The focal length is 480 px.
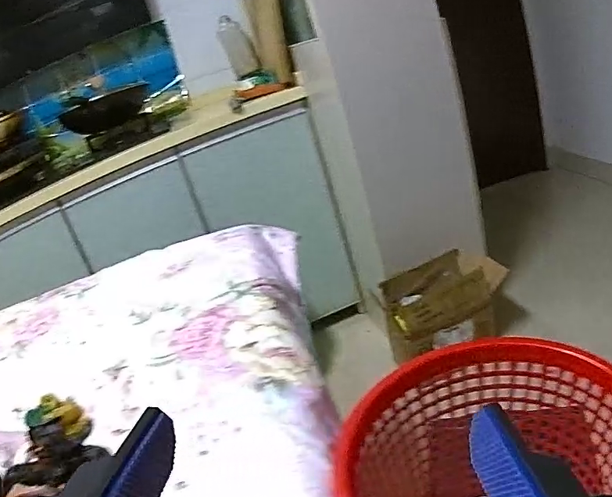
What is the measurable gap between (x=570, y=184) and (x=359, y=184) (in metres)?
1.441

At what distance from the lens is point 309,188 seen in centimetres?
140.7

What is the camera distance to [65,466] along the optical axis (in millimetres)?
243

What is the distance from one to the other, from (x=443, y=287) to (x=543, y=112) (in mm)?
1639

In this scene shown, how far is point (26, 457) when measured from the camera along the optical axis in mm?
298

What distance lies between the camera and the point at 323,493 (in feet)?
0.791

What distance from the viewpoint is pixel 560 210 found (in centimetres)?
185.6

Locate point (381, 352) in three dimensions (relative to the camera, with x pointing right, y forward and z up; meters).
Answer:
(0.221, 1.383, -0.303)

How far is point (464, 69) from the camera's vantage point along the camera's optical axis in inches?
81.20

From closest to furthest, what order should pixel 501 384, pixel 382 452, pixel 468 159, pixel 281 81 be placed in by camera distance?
1. pixel 382 452
2. pixel 501 384
3. pixel 468 159
4. pixel 281 81

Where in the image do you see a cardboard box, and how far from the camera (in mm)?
(441, 295), 1148 mm

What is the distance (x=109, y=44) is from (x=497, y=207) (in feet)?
5.755

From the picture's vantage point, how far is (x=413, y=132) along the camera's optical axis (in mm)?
1150

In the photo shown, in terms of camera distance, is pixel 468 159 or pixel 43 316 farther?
pixel 468 159

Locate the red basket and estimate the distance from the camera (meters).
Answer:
[601, 428], 0.274 meters

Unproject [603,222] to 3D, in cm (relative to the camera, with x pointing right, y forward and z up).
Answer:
(119.5, 168.2, 13.0)

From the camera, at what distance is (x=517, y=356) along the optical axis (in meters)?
0.321

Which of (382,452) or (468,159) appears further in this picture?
(468,159)

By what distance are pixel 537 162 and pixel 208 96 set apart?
1702mm
